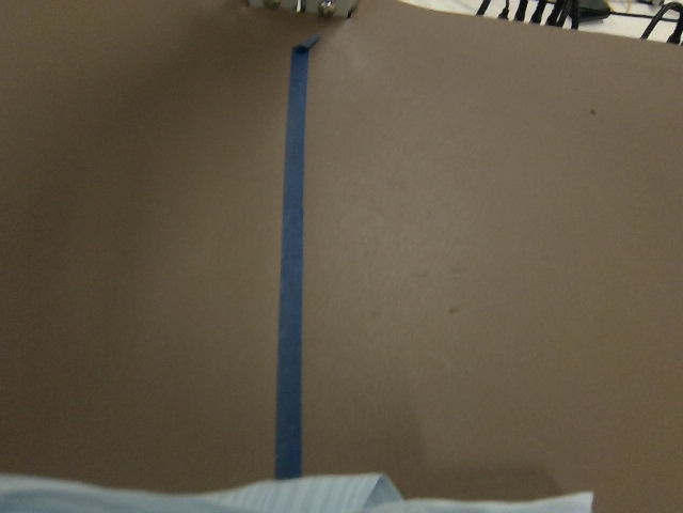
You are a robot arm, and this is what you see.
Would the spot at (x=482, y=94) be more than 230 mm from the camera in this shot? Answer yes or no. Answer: Yes
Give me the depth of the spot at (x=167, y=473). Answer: 179 mm
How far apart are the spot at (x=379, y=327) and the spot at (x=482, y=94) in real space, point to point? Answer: 172 mm
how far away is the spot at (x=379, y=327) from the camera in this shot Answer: 220 mm
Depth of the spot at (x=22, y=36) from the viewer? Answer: 266 mm
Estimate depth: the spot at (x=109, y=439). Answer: 181 mm
